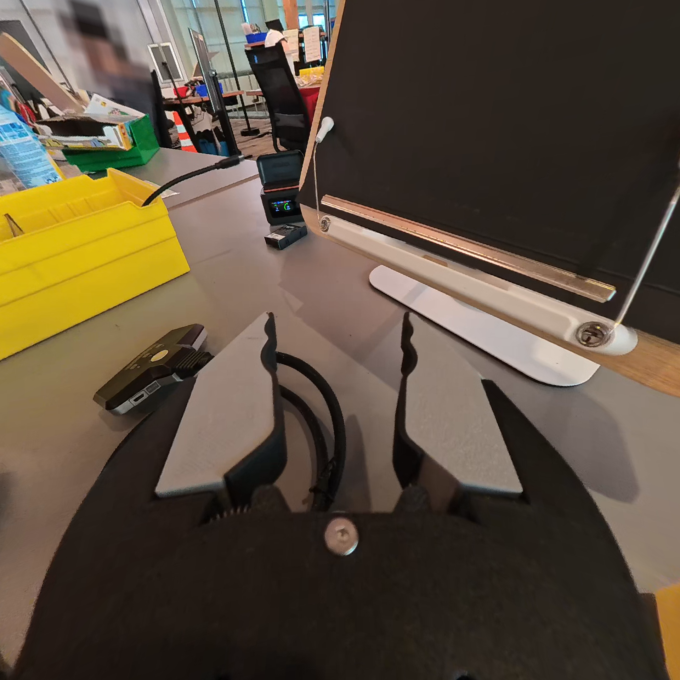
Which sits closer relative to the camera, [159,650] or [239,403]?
[159,650]

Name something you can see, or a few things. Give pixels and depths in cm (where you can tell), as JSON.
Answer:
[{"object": "white stand", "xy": [489, 327], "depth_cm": 25.8}, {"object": "lit screen", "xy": [283, 207], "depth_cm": 45.5}, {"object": "black cable", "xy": [184, 178]}, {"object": "small battery", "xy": [285, 235], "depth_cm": 41.6}, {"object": "black plug", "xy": [191, 362], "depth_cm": 22.0}, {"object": "small black HDMI switch", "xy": [147, 371], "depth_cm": 22.2}]

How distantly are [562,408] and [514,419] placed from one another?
16.7 cm

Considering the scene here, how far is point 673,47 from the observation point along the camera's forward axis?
117 millimetres

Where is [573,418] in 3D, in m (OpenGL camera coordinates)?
(0.159, -0.053, -0.195)

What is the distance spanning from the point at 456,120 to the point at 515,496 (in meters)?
0.207

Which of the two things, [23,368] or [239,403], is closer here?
[239,403]

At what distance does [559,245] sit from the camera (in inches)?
5.76

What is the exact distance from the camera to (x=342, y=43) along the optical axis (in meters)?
0.230

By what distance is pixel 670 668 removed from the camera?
0.114 metres

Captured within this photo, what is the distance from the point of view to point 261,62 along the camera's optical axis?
1977 millimetres

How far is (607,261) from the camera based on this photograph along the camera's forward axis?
0.135 meters

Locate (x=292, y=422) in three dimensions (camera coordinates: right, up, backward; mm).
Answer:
(-36, -62, -214)

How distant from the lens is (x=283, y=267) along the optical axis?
377 mm

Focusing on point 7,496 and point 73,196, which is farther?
point 73,196

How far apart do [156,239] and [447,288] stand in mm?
343

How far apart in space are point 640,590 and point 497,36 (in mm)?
291

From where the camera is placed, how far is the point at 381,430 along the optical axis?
203 mm
